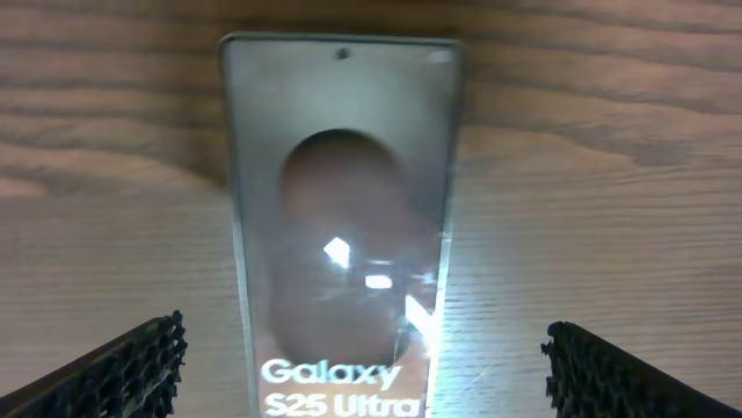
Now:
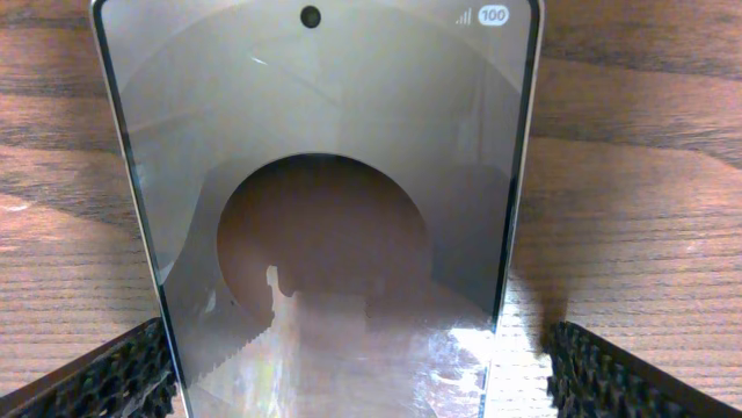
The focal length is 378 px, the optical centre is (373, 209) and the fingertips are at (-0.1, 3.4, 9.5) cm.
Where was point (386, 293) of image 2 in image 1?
[380, 213]
